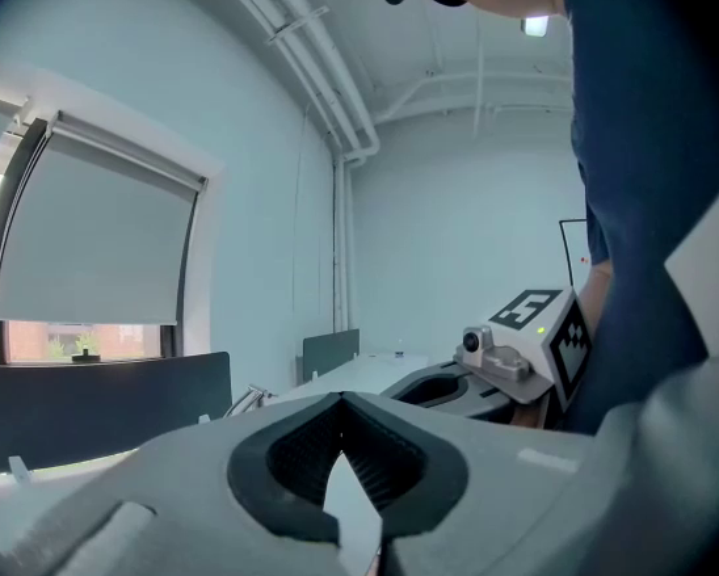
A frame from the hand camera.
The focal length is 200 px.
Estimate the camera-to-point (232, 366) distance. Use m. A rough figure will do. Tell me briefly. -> It's about 0.7 m away.
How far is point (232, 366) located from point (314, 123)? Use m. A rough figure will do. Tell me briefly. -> Somewhere around 2.0 m.
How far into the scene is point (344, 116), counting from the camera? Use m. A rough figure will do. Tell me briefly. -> Roughly 1.4 m from the viewpoint.
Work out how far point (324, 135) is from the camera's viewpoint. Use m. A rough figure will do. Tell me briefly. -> Its depth is about 1.6 m.
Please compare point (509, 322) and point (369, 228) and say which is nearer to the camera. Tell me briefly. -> Point (509, 322) is closer.
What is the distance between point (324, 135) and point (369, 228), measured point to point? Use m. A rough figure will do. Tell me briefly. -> That's roughly 1.0 m.
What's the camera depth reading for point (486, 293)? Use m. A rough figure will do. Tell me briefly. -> I'd say 1.6 m.
